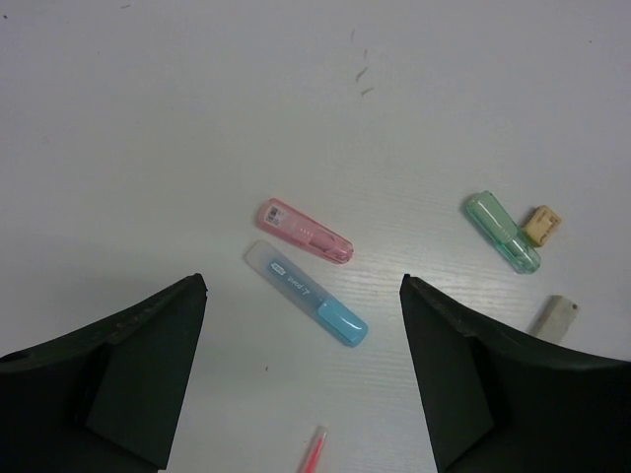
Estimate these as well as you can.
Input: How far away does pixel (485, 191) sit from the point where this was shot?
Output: 34.2 centimetres
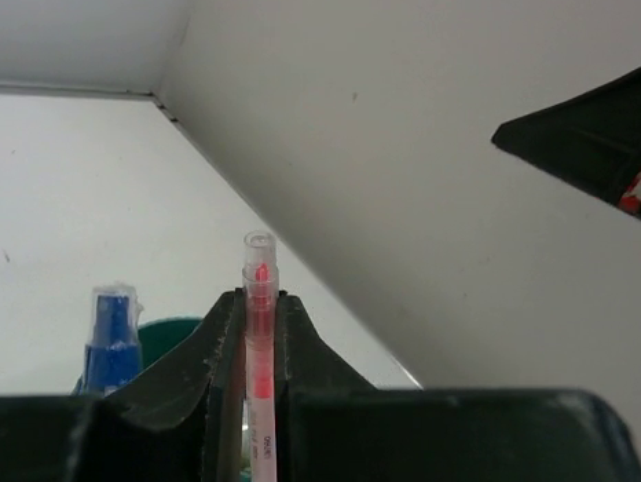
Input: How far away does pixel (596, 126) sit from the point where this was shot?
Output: 27.2 centimetres
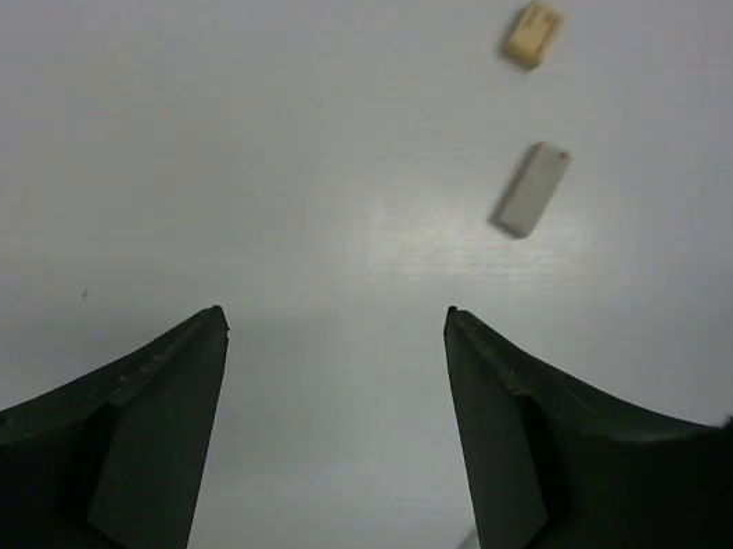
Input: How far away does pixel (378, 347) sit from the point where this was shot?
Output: 30.0 centimetres
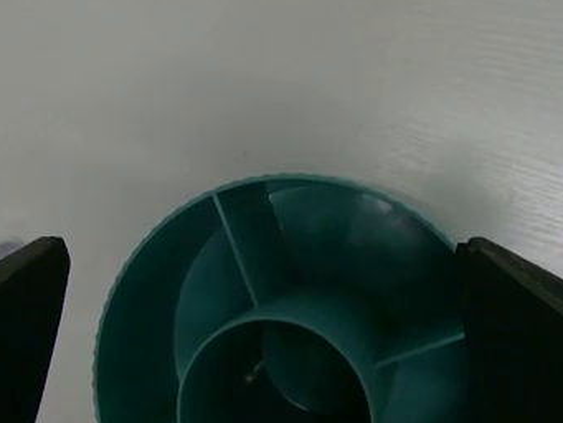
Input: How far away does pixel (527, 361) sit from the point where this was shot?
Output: 11.2 centimetres
